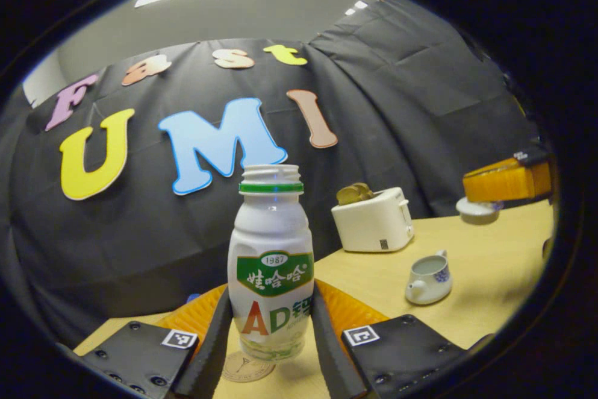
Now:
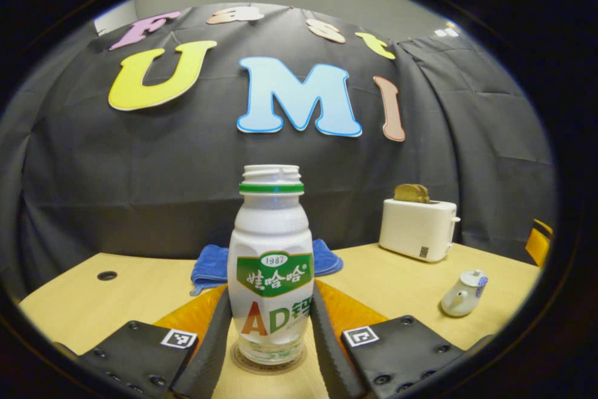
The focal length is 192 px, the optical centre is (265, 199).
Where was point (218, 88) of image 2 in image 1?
[148, 158]
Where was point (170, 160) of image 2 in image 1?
[132, 235]
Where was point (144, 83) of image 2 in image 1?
[86, 169]
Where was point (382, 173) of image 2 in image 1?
[324, 183]
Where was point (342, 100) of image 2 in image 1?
[261, 130]
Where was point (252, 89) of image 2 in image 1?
[176, 151]
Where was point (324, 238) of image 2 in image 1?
hidden
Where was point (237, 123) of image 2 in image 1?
[173, 189]
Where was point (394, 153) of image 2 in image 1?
[331, 159]
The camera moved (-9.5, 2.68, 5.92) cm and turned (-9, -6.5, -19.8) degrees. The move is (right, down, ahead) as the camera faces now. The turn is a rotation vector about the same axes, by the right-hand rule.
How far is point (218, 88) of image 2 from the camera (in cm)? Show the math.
Match in image 1: (148, 158)
Lens distortion: too large to triangulate
Depth by eye ≈ 45.2 cm
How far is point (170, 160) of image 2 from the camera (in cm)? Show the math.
Match in image 1: (132, 235)
Lens distortion: too large to triangulate
Depth by eye ≈ 43.9 cm
